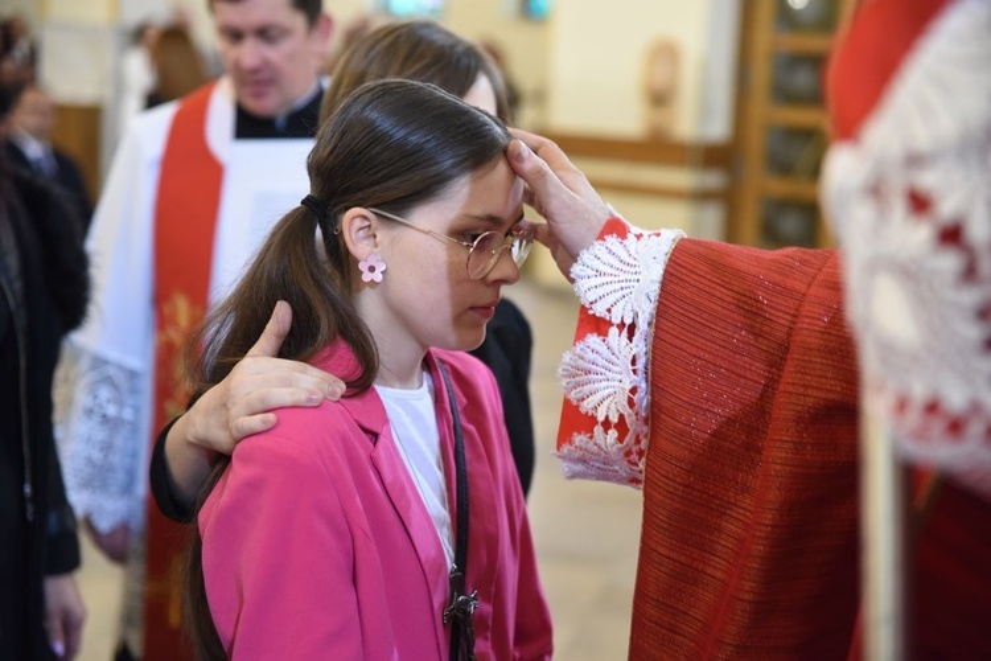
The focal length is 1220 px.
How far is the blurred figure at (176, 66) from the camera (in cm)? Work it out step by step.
Edge pixels: (172, 24), (172, 100)
Actual size ≈ 29.3 cm
Apparent size = 100 − 24 = 76 px
Distance from the camera = focal length × actual size / apparent size = 1220 × 29.3 / 76 = 470.3 cm
